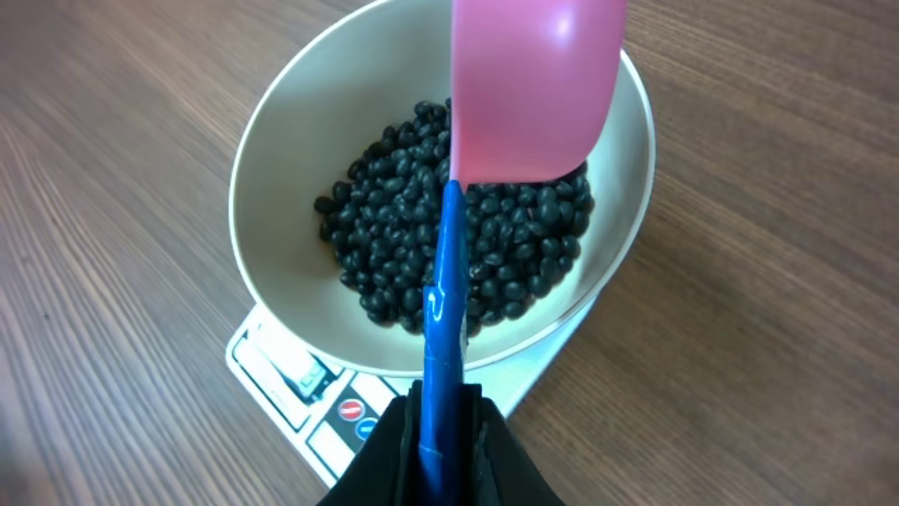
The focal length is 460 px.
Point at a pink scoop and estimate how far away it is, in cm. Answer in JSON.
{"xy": [535, 47], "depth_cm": 10.1}
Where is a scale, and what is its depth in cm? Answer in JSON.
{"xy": [323, 401], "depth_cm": 24.4}
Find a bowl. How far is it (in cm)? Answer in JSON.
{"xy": [347, 89], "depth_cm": 22.8}
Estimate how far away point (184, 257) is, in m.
0.325
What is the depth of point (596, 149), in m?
0.201
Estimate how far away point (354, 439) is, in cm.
23.3
